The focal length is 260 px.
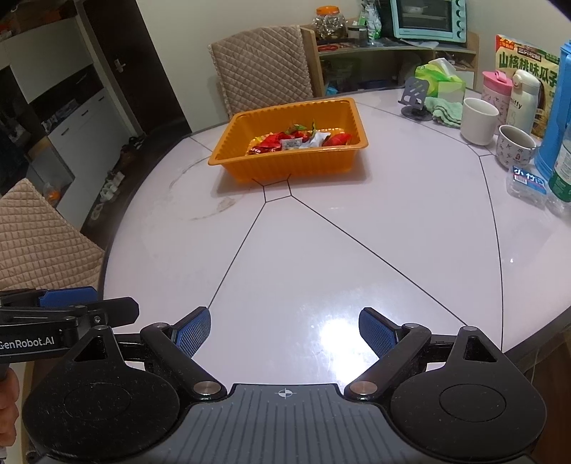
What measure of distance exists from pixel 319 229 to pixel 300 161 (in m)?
0.13

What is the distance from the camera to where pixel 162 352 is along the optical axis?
72 mm

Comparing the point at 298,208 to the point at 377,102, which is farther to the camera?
the point at 377,102

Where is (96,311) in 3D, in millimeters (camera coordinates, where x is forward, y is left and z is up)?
(136, 120, -41)

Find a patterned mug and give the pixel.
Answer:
(514, 146)

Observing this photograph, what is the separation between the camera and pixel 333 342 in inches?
11.34

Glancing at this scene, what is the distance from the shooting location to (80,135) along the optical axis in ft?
5.86

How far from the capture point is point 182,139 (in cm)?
71.0

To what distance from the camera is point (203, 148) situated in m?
0.63

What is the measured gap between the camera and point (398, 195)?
398 millimetres

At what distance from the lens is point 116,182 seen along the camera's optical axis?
85.64 inches

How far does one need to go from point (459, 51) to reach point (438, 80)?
79.2 centimetres

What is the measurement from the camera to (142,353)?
0.08 m

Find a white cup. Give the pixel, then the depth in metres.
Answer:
[478, 120], 0.388 metres

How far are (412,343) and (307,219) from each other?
340 mm

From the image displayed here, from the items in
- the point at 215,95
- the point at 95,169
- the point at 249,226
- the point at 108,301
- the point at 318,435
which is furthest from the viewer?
the point at 95,169

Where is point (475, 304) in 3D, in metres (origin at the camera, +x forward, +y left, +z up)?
(0.266, -0.237, -0.072)

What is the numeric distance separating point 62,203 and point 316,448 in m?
2.41

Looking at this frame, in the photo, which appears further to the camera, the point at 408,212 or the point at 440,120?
the point at 440,120
